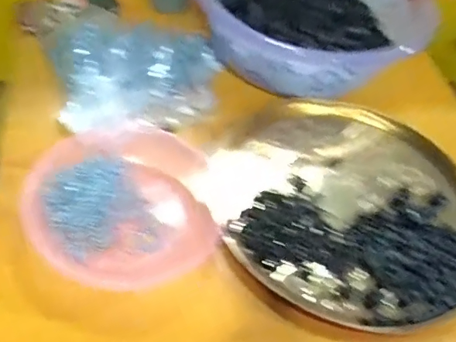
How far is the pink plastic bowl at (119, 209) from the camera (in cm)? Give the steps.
Edge pixels: (21, 222), (217, 224)
Actual size ≈ 20.0 cm
Apparent size = √((217 - 21)² + (224 - 222)²) = 196 px
Focal length ≈ 450 px
Depth = focal length · actual size / apparent size = 450 · 20.0 / 196 = 45.9 cm
